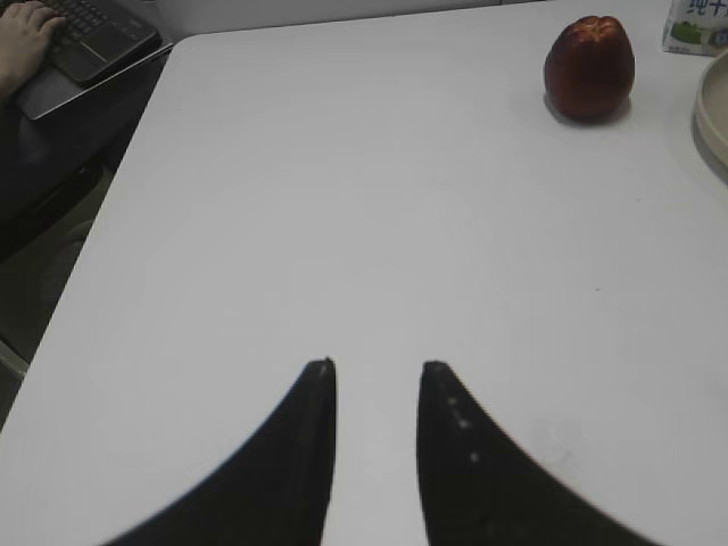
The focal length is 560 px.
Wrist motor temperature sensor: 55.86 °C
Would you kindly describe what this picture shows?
A dark red, apple-like object and partly visible items are near the far edge of a mostly empty white surface, with two dark gripper fingers in the foreground and a hand on a keyboard at the top left.

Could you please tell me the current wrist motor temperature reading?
The wrist motor temperature reads 55.86 °C.

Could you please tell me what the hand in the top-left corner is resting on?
A dark keyboard

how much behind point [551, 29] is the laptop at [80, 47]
~15.3 cm

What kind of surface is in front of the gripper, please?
It is a smooth, plain white tabletop.

